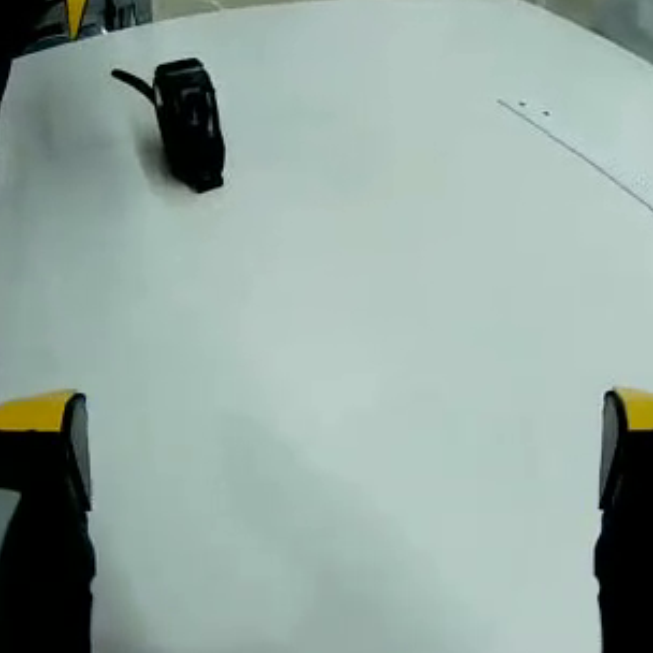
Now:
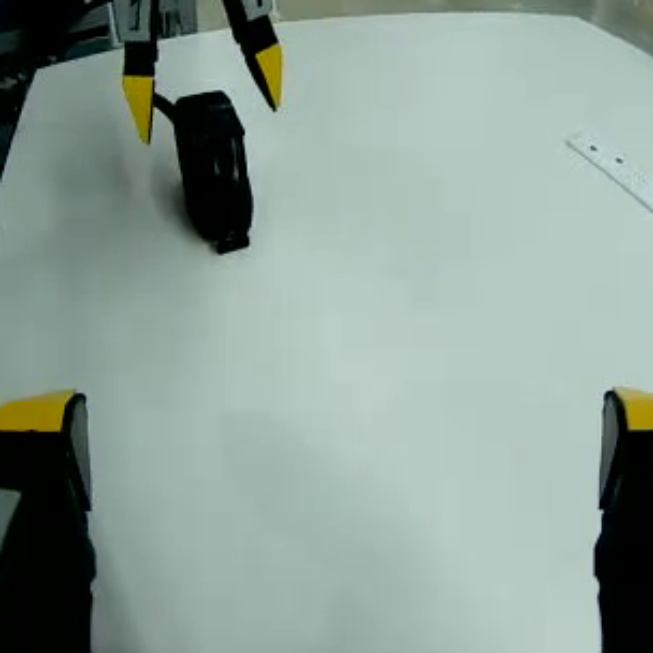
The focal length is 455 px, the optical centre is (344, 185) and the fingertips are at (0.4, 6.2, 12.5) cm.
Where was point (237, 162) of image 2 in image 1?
[211, 113]
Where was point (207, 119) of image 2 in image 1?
[181, 81]
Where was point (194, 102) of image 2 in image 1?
[169, 67]
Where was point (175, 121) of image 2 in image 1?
[151, 91]
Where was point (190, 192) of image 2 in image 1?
[170, 146]
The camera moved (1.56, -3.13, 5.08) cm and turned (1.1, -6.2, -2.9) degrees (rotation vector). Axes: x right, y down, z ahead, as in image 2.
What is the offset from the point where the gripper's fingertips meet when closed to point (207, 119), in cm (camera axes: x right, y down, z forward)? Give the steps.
Match in image 1: (181, 81)
Lens distortion: too large to triangulate
Estimated depth ~ 29.3 cm
Right of the camera ~ -9.2 cm
Down from the camera ~ -4.5 cm
Offset = (right, down, depth) - fingertips = (-9.2, -4.5, 29.3) - (0.4, 6.2, 12.5) = (-9.6, -10.7, 16.8) cm
Between the fingers? no
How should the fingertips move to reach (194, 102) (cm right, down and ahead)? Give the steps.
Match in image 1: (169, 67)
Lens distortion: too large to triangulate
Estimated depth ~ 30.4 cm
Right of the camera ~ -10.6 cm
Down from the camera ~ -5.9 cm
Offset = (right, down, depth) - fingertips = (-10.6, -5.9, 30.4) - (0.4, 6.2, 12.5) = (-11.0, -12.1, 17.9) cm
Between the fingers? no
